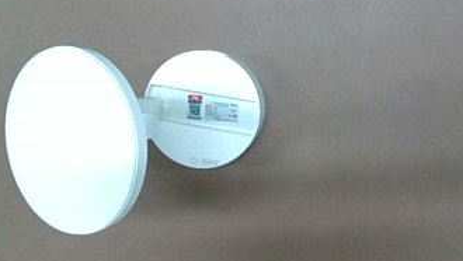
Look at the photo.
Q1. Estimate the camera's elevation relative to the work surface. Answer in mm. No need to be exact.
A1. 557 millimetres

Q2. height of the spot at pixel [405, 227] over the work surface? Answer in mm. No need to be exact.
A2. 0 millimetres

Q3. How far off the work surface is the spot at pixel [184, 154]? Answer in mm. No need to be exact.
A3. 34 millimetres

